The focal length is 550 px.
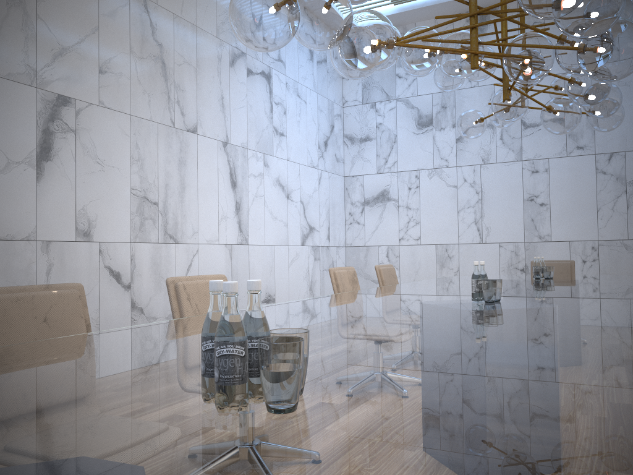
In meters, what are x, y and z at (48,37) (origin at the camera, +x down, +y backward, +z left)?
(-1.67, -4.59, 2.24)

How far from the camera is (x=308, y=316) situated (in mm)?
2298

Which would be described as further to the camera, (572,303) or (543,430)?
(572,303)

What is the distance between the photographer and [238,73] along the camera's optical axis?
7.00m

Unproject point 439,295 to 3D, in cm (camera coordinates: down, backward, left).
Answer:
(36, -340, -76)

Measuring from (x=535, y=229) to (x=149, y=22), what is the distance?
605 cm

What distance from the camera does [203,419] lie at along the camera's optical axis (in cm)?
86

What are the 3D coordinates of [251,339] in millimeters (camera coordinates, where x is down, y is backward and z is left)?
(175, -940, 111)

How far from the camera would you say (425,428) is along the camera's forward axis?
80 cm

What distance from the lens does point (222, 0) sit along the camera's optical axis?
6743 mm

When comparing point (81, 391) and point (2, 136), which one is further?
point (2, 136)

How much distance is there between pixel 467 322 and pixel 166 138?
4.55 m

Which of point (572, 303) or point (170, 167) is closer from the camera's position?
point (572, 303)

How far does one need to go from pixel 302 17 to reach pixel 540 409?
191 centimetres

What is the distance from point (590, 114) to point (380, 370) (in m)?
3.93

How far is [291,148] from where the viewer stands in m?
8.14

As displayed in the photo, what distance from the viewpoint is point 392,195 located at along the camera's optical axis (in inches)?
369

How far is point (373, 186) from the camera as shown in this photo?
9.53 metres

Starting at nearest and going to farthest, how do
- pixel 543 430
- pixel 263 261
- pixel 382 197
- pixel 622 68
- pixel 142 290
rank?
pixel 543 430, pixel 622 68, pixel 142 290, pixel 263 261, pixel 382 197

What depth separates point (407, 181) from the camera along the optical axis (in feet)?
30.3

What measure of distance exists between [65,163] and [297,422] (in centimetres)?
450

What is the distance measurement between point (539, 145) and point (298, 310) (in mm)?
6911

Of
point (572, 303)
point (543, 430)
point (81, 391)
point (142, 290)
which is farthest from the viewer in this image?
point (142, 290)
